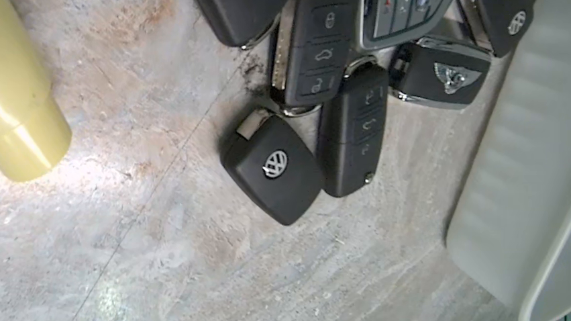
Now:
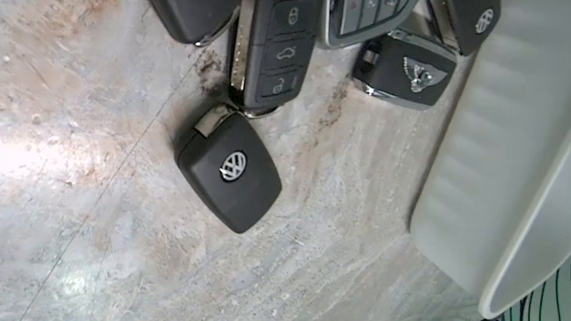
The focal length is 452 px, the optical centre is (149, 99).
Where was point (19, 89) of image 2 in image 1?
[89, 89]
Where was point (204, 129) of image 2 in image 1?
[246, 133]
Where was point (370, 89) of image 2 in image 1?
[402, 95]
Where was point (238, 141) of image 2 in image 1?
[279, 141]
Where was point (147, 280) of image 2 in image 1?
[196, 271]
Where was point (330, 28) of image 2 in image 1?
[364, 32]
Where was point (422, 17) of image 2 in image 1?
[453, 21]
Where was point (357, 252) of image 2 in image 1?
[398, 255]
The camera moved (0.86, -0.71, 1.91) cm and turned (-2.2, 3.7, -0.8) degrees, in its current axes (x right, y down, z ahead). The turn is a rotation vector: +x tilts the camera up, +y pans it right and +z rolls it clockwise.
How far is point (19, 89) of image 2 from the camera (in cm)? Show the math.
Match in image 1: (89, 89)
Lens distortion: small
Without the rotation = (89, 89) rotated by (2.2, -3.7, 0.8) degrees = (59, 70)
Parallax in x = 59 - 19 = 40 px
Pixels from centre = 59 - 149 = -90 px
Depth = (focal length * move right - pixels from centre * move ahead) / parallax = (452 * 0.86 - (-90) * 1.91) / 40 = (388.72 - (-171.9)) / 40 = 560.62 / 40 = 14.0 cm
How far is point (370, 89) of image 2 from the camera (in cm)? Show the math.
Match in image 1: (402, 95)
Lens distortion: small
Without the rotation = (402, 95) rotated by (2.2, -3.7, 0.8) degrees = (365, 81)
Parallax in y = 81 - 89 = -8 px, too small to triangulate
Depth ~ 22.0 cm
